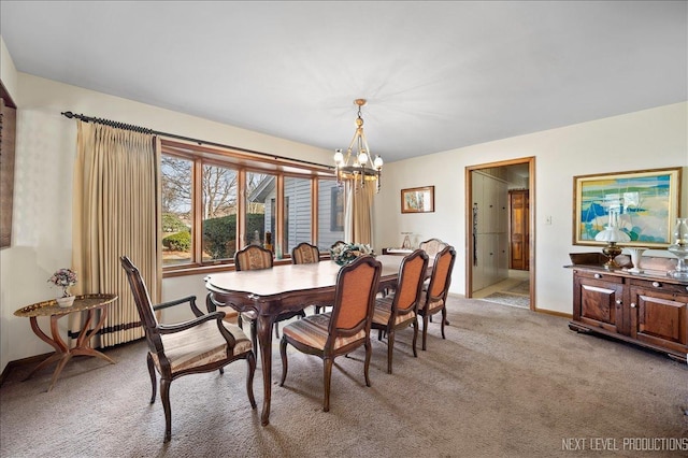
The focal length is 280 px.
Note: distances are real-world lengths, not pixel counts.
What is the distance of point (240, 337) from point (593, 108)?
4299 mm

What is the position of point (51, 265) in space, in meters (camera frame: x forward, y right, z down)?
(2.55, -2.70, 0.33)

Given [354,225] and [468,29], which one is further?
[354,225]

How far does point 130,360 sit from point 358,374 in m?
2.10

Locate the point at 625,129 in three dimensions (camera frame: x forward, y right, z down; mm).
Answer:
(3297, 3354, -1186)

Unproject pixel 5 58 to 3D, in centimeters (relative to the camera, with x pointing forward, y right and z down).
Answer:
(209, -256, -129)

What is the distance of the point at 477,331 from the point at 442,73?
277 cm

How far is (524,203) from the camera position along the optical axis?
7.20m

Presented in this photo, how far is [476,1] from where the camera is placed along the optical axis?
162 cm

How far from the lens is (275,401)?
6.47 feet

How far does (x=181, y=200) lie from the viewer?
3.52 m

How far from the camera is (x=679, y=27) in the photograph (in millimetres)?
1828

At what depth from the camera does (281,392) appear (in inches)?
81.5

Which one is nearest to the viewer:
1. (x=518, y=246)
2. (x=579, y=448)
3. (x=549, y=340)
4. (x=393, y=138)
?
(x=579, y=448)

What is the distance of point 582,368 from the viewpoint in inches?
94.5

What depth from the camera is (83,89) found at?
106 inches

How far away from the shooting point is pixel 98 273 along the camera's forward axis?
2.67 metres

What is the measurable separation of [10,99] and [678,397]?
5570mm

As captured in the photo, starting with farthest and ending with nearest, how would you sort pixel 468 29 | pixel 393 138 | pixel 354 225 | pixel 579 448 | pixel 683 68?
1. pixel 354 225
2. pixel 393 138
3. pixel 683 68
4. pixel 468 29
5. pixel 579 448

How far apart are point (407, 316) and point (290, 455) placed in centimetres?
144

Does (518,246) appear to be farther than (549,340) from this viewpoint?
Yes

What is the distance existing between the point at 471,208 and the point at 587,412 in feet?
10.9
